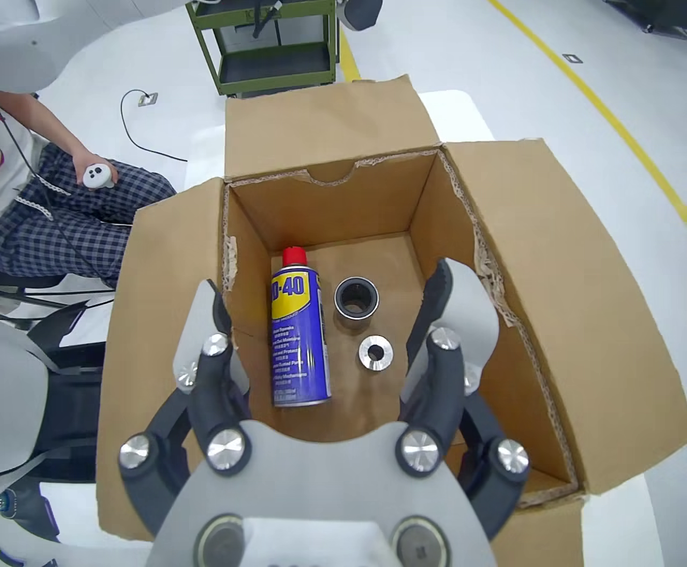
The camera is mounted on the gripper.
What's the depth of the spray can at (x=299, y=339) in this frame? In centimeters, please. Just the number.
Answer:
28
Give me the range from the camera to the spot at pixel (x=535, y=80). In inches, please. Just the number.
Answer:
57
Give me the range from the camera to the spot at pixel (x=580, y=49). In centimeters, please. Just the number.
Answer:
159
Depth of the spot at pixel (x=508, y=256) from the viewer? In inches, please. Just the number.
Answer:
8
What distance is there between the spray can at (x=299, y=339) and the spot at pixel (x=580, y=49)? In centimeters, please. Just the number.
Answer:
285
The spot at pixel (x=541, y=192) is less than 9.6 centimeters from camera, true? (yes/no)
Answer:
No
